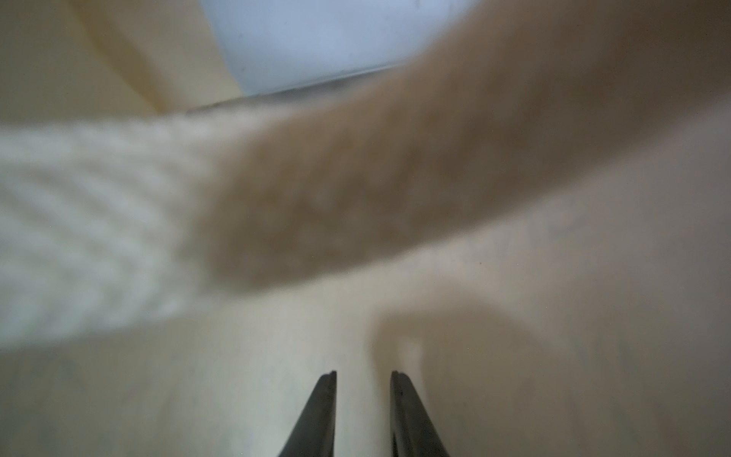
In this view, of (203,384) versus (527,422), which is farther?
(203,384)

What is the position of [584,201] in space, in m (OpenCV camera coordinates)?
(0.121, -0.017, 0.139)

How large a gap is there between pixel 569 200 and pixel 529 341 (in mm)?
75

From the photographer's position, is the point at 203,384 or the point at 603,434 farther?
the point at 203,384

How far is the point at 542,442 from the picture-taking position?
120 millimetres

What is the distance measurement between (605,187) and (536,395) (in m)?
0.109

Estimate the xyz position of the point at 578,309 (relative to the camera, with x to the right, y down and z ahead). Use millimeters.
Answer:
(109, 35, 128)

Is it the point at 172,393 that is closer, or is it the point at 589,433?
the point at 589,433

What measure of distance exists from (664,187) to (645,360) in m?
0.083

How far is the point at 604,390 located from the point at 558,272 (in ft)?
0.173

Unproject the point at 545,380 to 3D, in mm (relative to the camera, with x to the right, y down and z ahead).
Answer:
(90, 66, 125)

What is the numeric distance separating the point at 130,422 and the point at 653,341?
0.910 feet

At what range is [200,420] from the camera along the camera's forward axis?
142 mm

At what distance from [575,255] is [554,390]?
0.209 ft

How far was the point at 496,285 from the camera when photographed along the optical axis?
139 mm

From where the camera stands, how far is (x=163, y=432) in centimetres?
14.3

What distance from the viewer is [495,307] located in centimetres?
13.7

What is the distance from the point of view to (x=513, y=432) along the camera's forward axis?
0.403 feet

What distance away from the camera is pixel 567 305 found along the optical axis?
0.130 meters

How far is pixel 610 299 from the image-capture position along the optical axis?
0.415 ft

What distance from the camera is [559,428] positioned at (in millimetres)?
120
